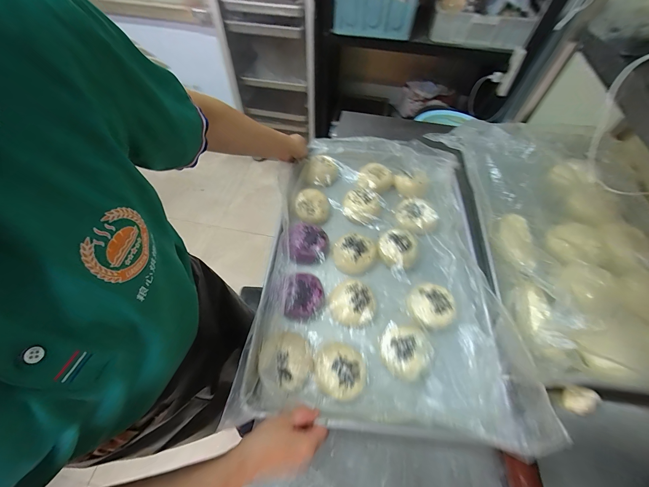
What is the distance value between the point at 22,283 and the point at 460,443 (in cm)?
49.1

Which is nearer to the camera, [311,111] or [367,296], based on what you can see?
[367,296]

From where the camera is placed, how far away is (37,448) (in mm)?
181

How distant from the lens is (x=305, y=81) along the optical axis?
1.566 metres

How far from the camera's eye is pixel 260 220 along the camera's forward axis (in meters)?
1.776

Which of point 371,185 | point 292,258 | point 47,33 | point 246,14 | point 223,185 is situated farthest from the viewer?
point 223,185

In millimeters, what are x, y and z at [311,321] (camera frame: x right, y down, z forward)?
(-24, 137, 484)

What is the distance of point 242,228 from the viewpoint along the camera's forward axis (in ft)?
5.723

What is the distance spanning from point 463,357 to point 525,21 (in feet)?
5.046

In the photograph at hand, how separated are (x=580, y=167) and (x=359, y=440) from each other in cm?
83.2

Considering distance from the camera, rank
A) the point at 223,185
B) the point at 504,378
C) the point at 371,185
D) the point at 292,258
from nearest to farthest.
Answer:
the point at 504,378
the point at 292,258
the point at 371,185
the point at 223,185

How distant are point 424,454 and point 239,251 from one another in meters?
1.431

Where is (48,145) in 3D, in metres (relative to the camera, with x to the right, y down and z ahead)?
(-0.162, -0.057, 0.160)

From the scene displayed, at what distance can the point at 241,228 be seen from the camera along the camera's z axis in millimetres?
1745

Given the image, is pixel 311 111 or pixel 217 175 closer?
pixel 311 111

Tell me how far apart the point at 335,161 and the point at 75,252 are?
597mm

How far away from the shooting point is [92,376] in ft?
0.657

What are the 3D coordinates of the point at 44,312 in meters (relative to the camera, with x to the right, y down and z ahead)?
(-0.171, 0.042, 0.167)

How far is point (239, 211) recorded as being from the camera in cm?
181.4

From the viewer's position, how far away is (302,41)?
139.6 centimetres

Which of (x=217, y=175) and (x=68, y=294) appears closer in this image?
(x=68, y=294)

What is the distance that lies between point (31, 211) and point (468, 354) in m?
0.547

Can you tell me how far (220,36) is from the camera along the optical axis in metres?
1.458
